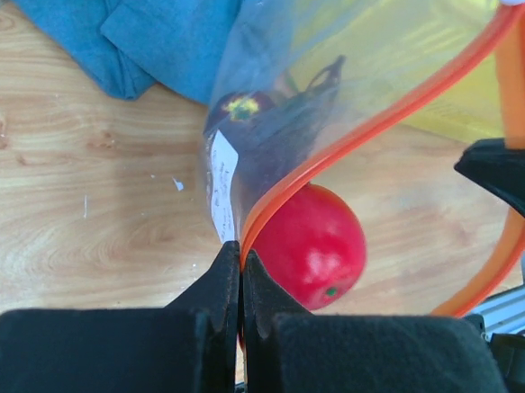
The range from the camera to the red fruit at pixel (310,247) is 19.0 centimeters.
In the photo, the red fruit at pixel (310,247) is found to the right of the gripper.
